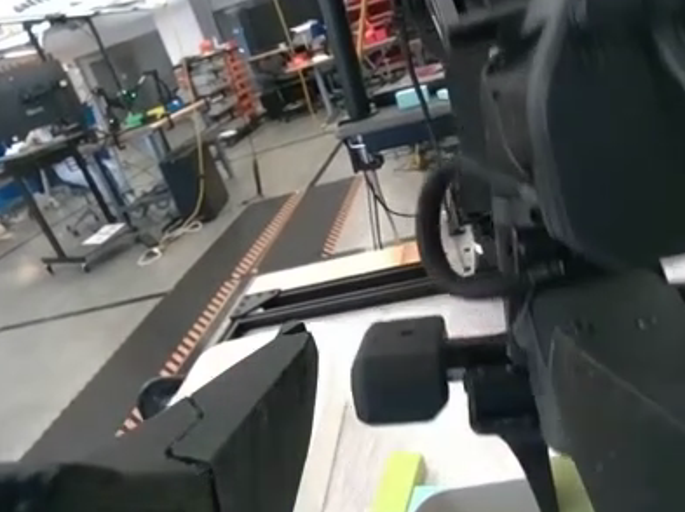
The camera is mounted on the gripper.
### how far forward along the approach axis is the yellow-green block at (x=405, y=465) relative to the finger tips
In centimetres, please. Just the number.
27.2

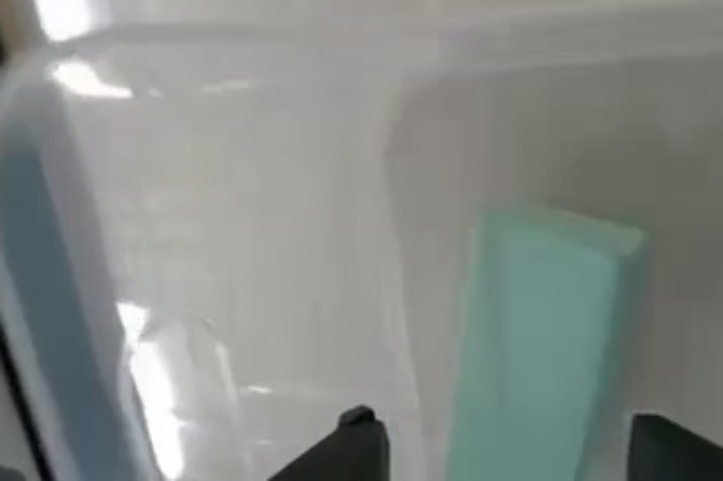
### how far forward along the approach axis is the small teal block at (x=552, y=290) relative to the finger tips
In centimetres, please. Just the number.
3.6

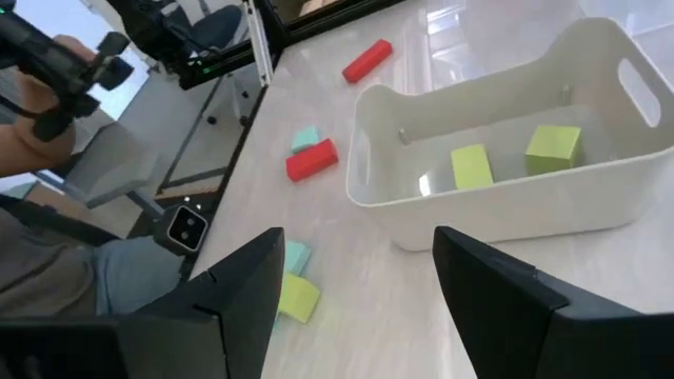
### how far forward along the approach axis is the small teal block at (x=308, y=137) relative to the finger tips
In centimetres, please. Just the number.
32.3

